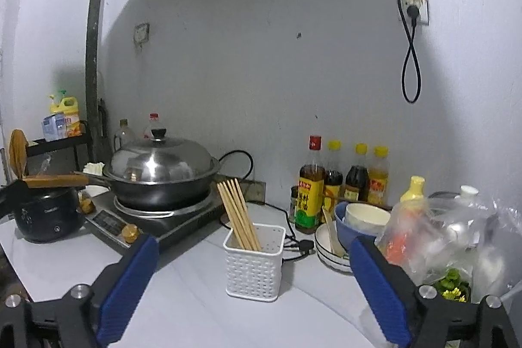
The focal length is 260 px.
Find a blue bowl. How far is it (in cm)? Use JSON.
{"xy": [347, 235], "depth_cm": 51.7}
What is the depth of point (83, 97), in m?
1.15
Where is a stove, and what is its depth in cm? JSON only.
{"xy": [110, 217], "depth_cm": 58.7}
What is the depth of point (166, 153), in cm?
62.6
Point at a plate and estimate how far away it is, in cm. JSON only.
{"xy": [339, 264], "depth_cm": 50.7}
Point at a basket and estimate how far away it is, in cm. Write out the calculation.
Location: (253, 273)
Opposite edges: (226, 258), (281, 264)
Apparent span = √((281 - 226)² + (264 - 258)²) = 55 px
Real span ≈ 9.5 cm
Distance = focal length · real span / apparent span = 260 · 9.5 / 55 = 44.9 cm
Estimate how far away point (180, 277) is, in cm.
50.7
